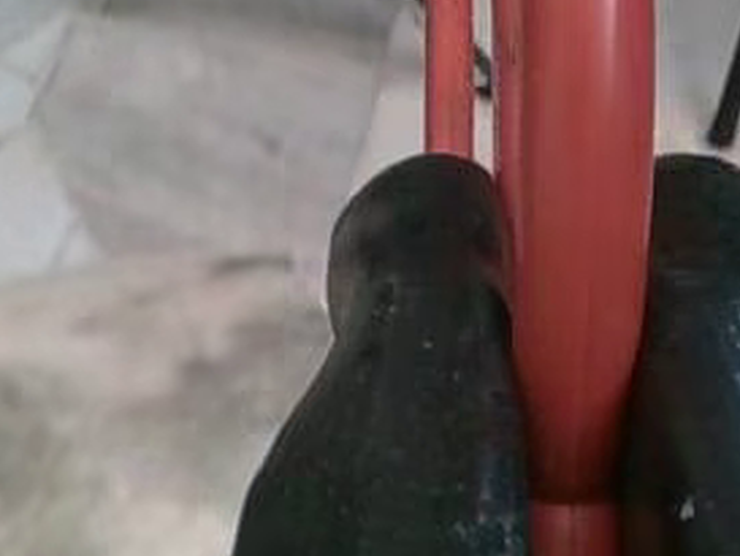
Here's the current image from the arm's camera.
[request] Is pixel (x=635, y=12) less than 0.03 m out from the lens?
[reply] no
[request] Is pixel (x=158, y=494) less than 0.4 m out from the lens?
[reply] no
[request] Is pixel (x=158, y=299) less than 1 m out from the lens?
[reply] yes
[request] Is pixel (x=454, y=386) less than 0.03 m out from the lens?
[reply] no
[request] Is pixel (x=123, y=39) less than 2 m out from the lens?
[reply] yes
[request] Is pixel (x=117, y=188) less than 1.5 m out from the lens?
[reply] yes
